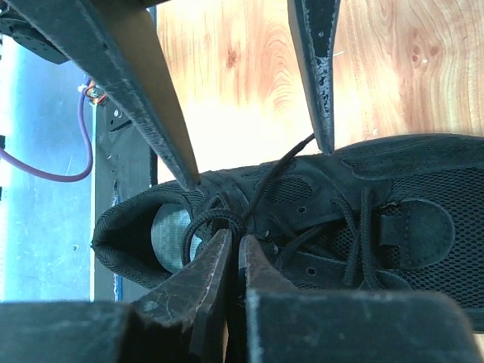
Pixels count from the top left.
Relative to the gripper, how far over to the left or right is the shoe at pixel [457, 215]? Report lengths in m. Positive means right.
0.086

